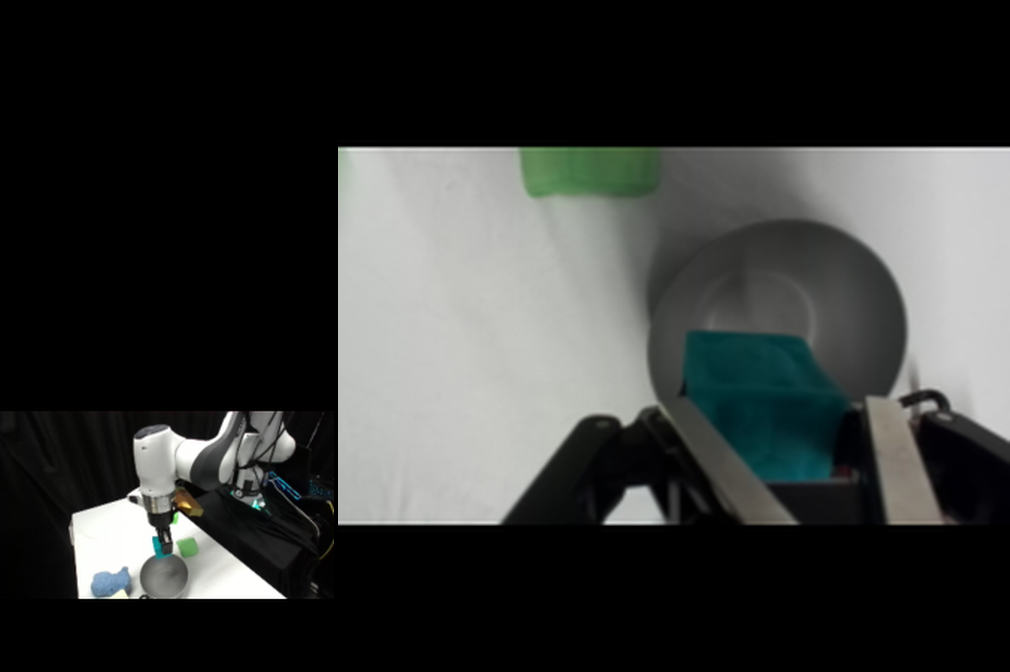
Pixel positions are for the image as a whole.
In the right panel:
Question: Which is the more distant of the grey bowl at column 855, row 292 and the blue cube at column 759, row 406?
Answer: The grey bowl.

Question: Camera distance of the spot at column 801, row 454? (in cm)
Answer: 12.2 centimeters.

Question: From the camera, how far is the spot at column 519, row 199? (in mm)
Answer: 271 millimeters.

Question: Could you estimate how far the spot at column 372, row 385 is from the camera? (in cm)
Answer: 31.4 centimeters.

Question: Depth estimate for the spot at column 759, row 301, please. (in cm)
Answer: 28.3 centimeters.

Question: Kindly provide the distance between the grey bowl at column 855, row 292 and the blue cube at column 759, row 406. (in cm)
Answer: 16.9 centimeters.

